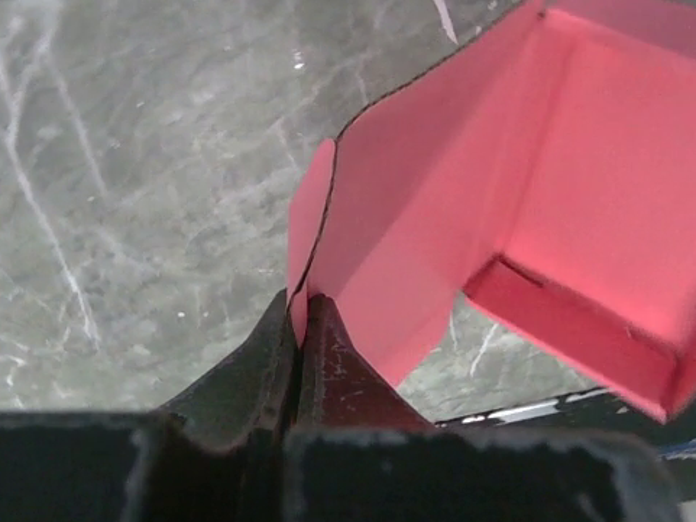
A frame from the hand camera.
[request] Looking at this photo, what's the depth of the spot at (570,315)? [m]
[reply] The depth is 0.234m.
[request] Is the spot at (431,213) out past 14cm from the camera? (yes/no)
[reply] yes
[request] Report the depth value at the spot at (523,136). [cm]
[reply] Looks like 19.6cm.
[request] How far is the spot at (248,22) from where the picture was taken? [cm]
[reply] Estimated at 19.5cm.
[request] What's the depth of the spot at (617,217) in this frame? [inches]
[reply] Approximately 7.9in.
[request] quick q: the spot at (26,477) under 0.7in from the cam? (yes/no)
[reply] no
